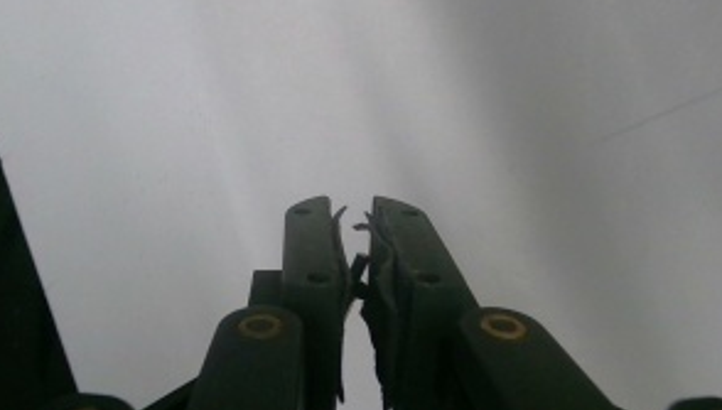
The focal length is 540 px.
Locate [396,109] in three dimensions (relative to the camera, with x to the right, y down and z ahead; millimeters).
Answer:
(13, -36, 207)

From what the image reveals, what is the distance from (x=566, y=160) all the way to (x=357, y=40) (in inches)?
3.55

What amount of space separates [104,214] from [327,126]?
9.4 centimetres

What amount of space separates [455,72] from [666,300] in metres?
0.11

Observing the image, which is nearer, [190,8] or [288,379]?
[288,379]

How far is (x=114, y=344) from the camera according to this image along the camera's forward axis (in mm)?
195

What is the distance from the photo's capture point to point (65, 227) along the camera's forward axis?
200mm

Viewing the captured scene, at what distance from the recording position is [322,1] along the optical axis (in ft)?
0.70

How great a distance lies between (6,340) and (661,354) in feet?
0.94

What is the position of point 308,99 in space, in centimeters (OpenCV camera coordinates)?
(-2.1, -4.1, 20.7)

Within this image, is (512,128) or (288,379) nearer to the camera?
(288,379)

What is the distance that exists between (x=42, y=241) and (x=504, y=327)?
0.19m

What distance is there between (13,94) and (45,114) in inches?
0.66

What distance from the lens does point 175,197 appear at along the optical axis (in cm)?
20.2

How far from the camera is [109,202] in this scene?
201 millimetres

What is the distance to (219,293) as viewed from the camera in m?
0.20

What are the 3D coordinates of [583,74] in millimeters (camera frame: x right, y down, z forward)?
(82, -48, 209)

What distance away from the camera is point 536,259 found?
0.20 meters

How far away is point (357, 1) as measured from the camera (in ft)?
0.70

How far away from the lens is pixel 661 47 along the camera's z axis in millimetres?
210
